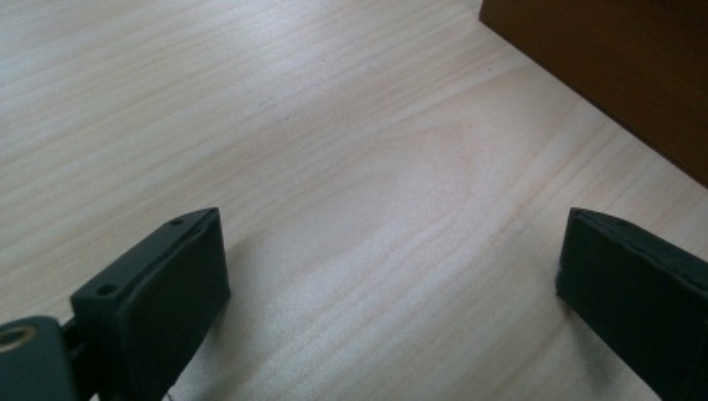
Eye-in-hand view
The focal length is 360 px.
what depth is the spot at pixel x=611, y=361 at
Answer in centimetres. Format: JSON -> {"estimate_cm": 8.2}
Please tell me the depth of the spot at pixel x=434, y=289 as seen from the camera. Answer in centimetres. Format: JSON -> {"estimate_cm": 9.8}
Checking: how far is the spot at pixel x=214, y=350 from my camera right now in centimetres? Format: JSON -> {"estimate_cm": 9.1}
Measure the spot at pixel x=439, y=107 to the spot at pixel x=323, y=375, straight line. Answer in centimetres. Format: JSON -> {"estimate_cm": 9.3}
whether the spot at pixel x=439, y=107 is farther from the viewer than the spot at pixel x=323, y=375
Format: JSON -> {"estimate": true}
